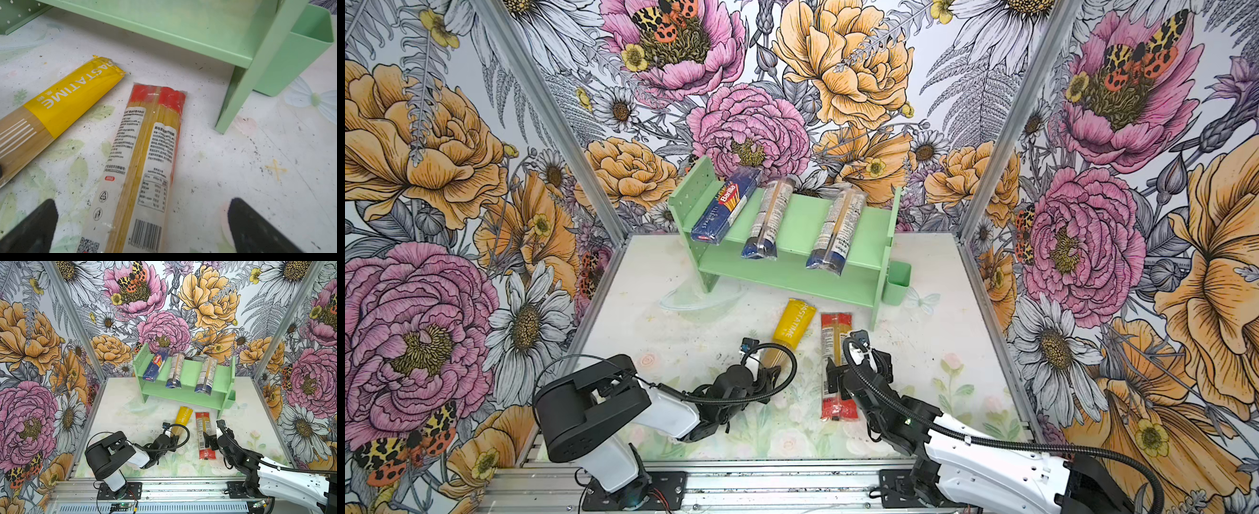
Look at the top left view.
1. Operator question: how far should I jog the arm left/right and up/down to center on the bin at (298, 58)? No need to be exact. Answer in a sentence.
Along its own axes, the gripper should go toward the bin at (298, 58) by 203 millimetres to the right and 39 millimetres up.
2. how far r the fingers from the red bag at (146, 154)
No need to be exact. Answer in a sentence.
The distance separating the red bag at (146, 154) from the fingertips is 114 millimetres.
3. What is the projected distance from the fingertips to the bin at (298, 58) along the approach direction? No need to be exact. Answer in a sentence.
Moving straight along its axis, the tool tip reaches the level of the bin at (298, 58) after 164 millimetres.
